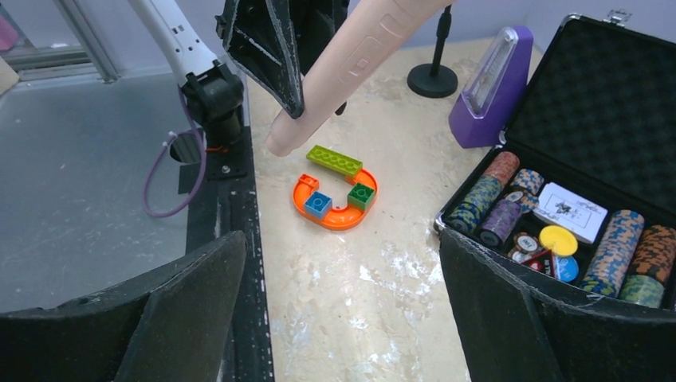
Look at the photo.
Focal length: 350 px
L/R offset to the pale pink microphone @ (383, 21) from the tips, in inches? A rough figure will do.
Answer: Right 1 in.
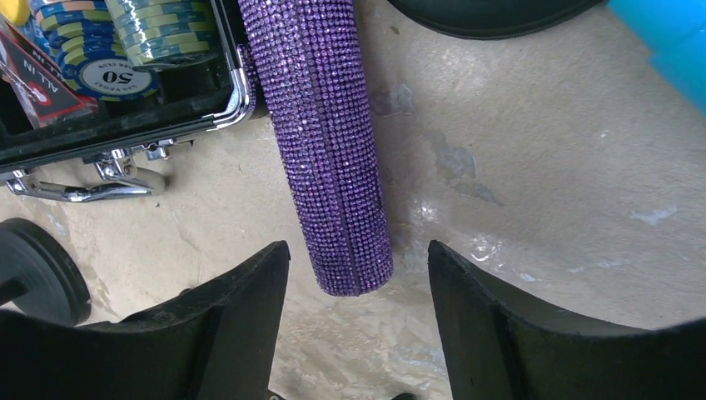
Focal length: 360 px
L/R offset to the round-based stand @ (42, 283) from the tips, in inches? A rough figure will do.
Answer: Left 10 in.
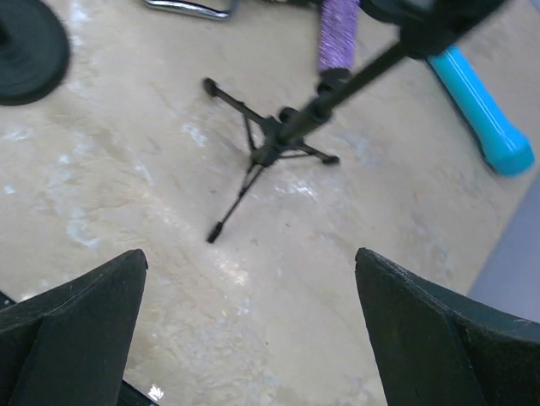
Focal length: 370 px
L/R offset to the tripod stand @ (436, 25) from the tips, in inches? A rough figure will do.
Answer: Right 3 in.
